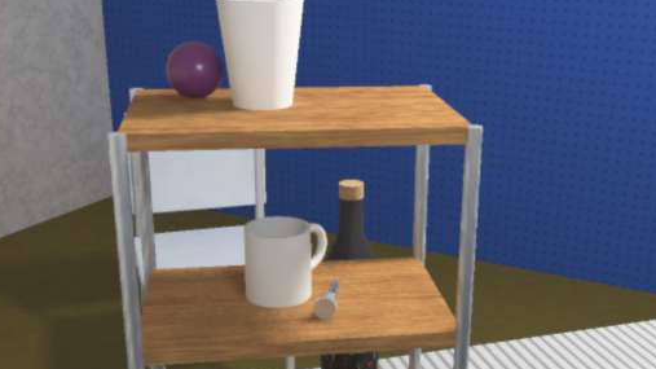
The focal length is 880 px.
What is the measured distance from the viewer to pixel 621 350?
1.29 m

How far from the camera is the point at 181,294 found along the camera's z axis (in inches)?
37.37

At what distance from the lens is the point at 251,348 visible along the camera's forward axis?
2.749ft

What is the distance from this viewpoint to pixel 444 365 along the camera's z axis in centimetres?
125.0

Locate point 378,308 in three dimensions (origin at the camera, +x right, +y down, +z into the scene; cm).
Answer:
(5.3, 13.0, 91.2)

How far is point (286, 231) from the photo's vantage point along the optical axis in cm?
96.1

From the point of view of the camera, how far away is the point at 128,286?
0.80m

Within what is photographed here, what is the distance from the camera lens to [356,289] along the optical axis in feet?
3.15

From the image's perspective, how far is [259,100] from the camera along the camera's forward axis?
33.81 inches

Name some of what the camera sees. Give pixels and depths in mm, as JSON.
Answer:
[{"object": "bolt", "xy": [328, 303], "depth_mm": 881}, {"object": "mug", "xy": [280, 260], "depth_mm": 901}, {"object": "cup", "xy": [260, 47], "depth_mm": 838}]
